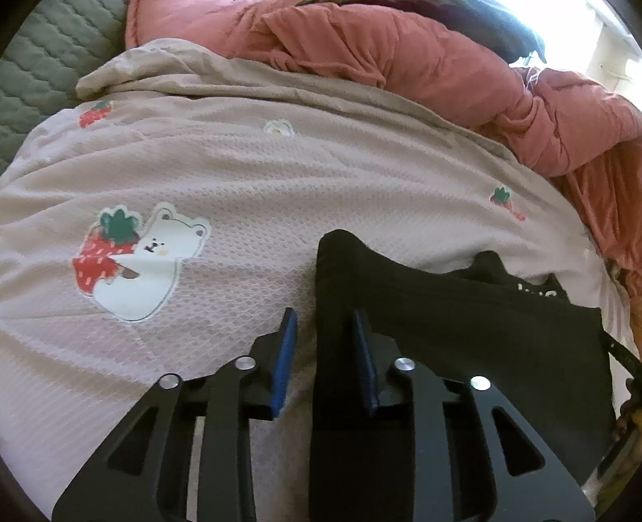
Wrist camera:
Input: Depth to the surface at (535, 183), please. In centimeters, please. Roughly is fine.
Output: 32 cm
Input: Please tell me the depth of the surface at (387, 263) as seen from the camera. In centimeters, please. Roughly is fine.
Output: 14 cm
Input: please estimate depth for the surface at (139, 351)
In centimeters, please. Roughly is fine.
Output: 10 cm
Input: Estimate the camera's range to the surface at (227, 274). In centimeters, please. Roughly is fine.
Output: 13 cm
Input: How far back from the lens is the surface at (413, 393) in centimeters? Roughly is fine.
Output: 6 cm
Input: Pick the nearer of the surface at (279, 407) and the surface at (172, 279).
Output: the surface at (279, 407)
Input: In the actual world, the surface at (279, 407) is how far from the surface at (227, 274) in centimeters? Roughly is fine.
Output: 9 cm
